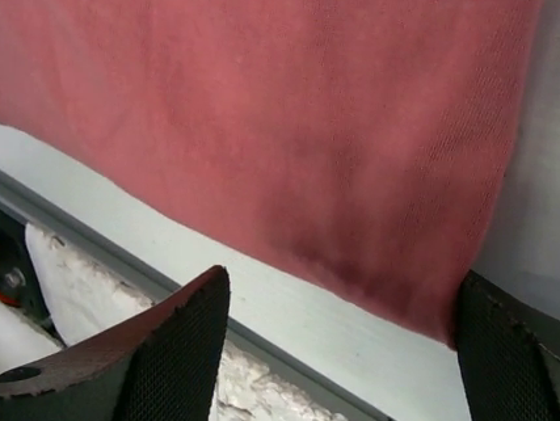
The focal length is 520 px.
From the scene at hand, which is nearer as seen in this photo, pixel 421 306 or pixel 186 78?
pixel 421 306

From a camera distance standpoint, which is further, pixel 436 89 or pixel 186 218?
pixel 186 218

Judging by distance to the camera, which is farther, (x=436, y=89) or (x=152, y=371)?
(x=436, y=89)

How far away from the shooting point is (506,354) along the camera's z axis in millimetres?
95

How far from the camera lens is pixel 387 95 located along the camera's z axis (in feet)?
0.40

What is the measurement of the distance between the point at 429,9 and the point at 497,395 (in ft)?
0.27

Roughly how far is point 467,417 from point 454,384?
1.3 centimetres

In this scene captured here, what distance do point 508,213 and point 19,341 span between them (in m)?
0.46

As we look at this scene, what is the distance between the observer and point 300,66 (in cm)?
13.4

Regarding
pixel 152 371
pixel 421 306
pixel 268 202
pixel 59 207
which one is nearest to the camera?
pixel 152 371

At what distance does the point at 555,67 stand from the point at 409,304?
0.07 metres

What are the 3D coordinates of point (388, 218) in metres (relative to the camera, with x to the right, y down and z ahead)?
(0.029, 0.002, 0.134)

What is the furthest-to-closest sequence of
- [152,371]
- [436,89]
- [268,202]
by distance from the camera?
[268,202] → [436,89] → [152,371]

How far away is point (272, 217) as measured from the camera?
164 millimetres

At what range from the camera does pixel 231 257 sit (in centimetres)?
21.4

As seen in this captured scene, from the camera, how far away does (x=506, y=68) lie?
104 mm

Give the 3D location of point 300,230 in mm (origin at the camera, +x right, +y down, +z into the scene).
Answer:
(7, 6, 158)

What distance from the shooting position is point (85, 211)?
287 millimetres

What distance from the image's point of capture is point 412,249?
135 mm

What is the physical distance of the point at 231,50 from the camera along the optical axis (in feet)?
0.49

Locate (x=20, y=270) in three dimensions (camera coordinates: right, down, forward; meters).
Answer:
(-0.165, 0.039, 0.353)

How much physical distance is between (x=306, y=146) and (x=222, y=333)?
2.20 inches

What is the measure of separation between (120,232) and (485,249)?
19.3 cm
